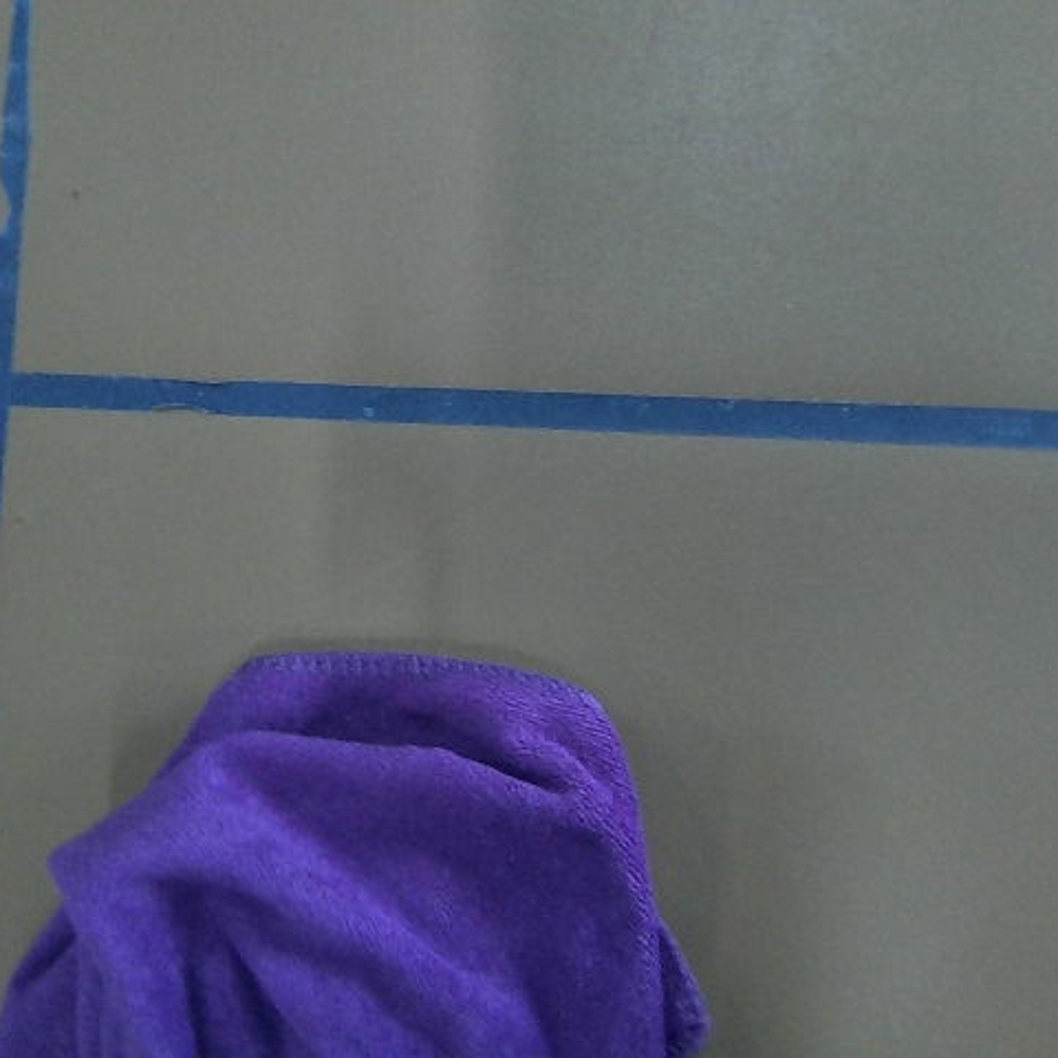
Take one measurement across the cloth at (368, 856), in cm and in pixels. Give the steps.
True size ≈ 13.9 cm
Edges: (51, 856), (644, 856)
Apparent size = 644 − 51 = 593 px
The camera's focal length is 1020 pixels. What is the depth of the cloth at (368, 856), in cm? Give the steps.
Distance = focal length × true size ÷ apparent size = 1020 × 13.9 ÷ 593 = 23.9 cm
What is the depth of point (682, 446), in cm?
26.7
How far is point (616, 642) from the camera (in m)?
0.268
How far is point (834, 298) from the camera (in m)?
0.264
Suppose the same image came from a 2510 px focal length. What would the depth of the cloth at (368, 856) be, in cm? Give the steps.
Distance = focal length × true size ÷ apparent size = 2510 × 13.9 ÷ 593 = 58.8 cm
